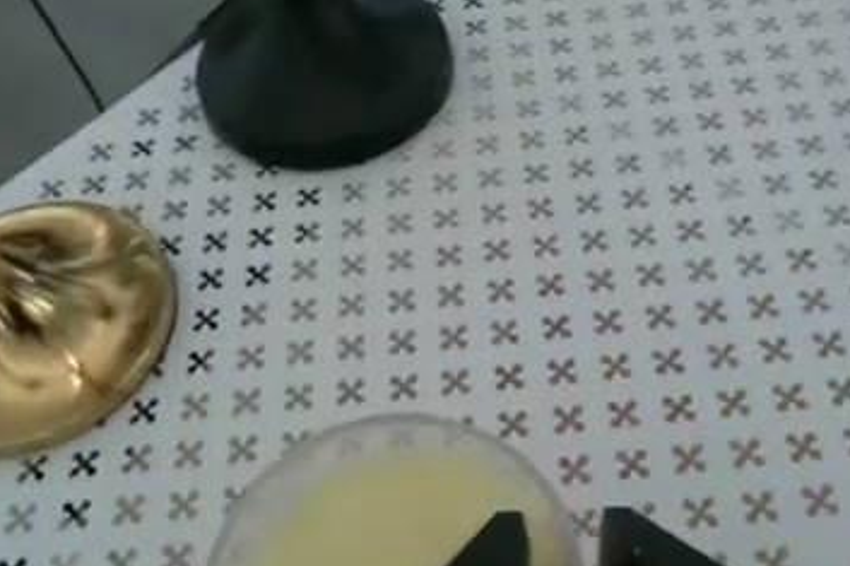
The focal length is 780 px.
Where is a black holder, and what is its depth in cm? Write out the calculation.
Position in the image: (323, 56)
Edges: (203, 40), (441, 101)
Apparent span = √((441 - 203)² + (101 - 40)²) = 246 px
Real span ≈ 6.3 cm
Distance from the camera = focal length · real span / apparent span = 780 · 6.3 / 246 = 20.0 cm
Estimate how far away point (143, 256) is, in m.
0.18
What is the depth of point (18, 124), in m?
1.68
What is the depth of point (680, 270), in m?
0.17
